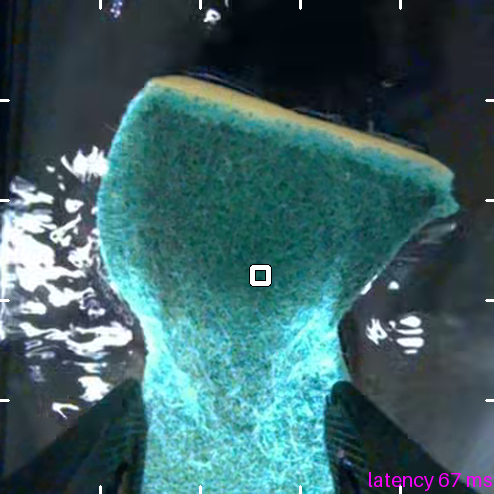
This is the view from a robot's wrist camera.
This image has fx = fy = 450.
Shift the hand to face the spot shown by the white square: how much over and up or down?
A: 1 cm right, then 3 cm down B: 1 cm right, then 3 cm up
B

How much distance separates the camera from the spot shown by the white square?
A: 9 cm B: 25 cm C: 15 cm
A

